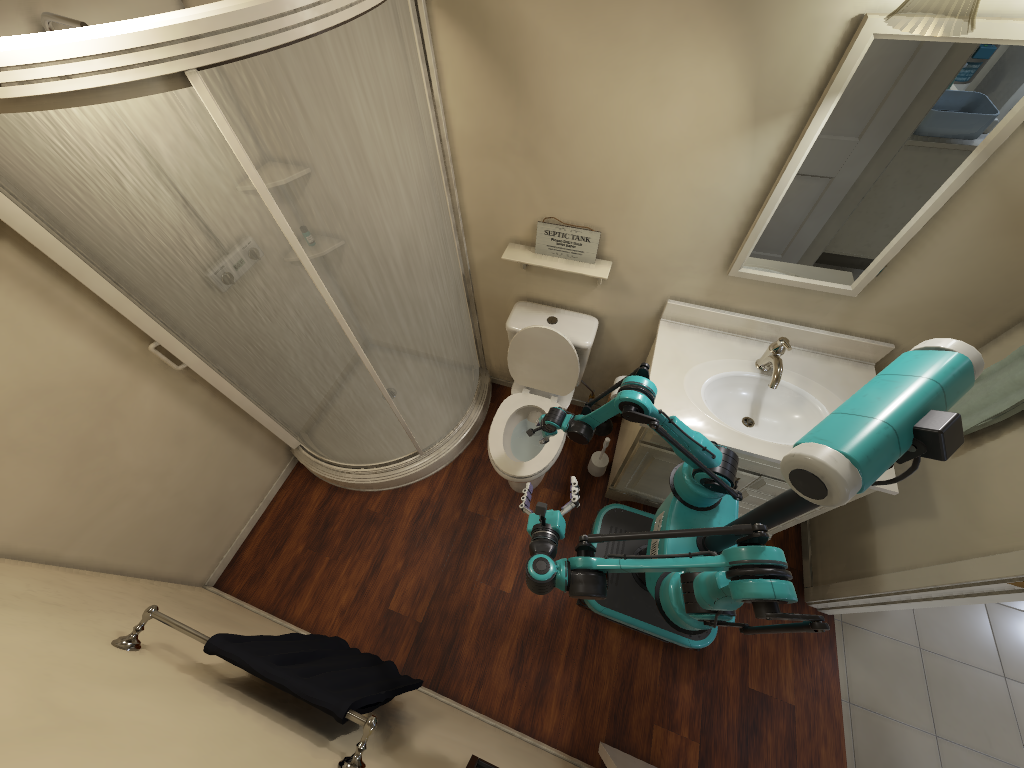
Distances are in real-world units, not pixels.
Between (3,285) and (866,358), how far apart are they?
8.932 ft

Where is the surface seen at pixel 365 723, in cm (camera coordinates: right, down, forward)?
(-31.3, 72.4, 81.9)

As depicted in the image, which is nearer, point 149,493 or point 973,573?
point 973,573

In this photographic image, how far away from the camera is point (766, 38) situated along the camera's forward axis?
34.29 inches

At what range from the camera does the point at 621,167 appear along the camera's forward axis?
3.925 feet

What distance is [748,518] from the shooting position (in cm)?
94.0

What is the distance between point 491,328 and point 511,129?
1007 millimetres

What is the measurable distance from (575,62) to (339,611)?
233.5 centimetres

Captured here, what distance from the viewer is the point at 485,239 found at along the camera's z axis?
1.603 metres

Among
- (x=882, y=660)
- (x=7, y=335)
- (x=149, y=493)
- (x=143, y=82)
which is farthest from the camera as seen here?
(x=882, y=660)

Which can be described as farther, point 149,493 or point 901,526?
point 149,493

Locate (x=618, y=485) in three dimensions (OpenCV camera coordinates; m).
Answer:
(0.522, 0.497, 1.881)

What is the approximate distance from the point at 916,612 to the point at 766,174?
2081 mm

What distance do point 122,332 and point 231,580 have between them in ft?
4.354

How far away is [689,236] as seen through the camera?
130.2cm

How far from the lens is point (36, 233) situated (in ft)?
3.286

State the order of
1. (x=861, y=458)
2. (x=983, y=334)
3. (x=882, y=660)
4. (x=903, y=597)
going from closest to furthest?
(x=861, y=458), (x=983, y=334), (x=903, y=597), (x=882, y=660)

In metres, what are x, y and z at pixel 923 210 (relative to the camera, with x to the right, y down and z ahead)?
(1.085, -0.458, 1.013)

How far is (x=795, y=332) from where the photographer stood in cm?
144.2

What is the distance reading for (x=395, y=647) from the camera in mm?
1753

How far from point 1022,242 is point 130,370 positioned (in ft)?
8.995

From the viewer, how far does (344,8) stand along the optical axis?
0.768m
